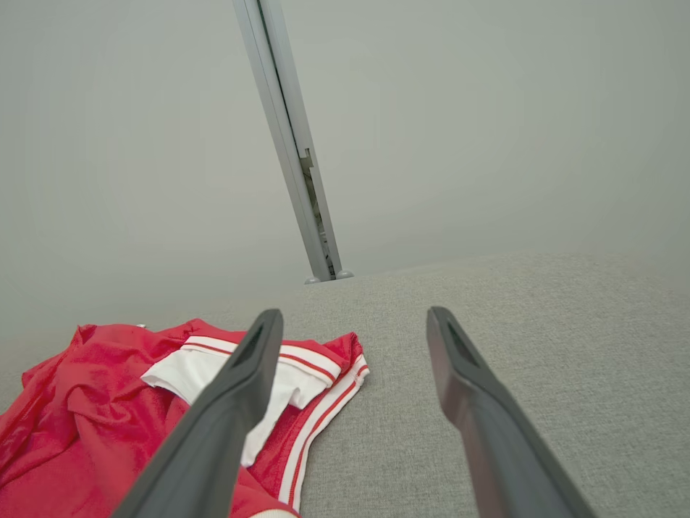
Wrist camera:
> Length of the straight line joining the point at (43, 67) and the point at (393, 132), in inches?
24.2 in
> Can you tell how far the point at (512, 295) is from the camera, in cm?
35.2 cm
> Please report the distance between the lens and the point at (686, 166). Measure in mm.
637 mm
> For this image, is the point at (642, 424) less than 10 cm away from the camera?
no
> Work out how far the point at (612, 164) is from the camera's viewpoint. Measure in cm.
64.8 cm
